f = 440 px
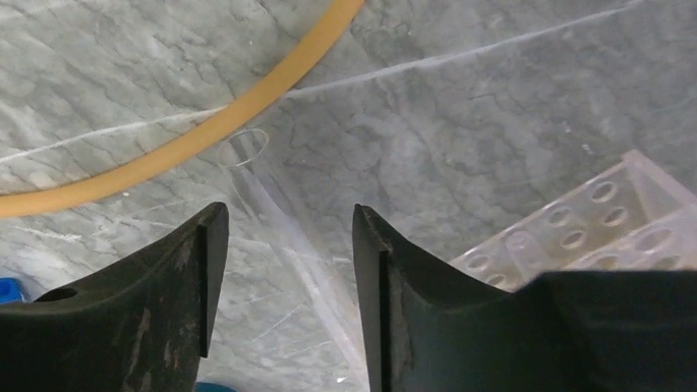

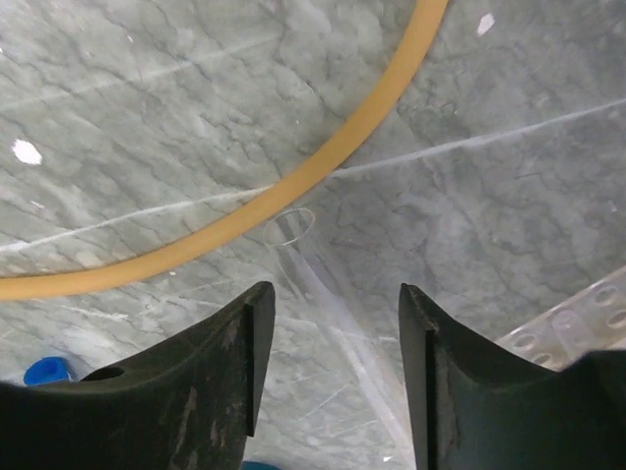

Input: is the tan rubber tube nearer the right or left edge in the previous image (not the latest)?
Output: left
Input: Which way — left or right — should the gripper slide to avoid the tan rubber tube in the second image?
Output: right
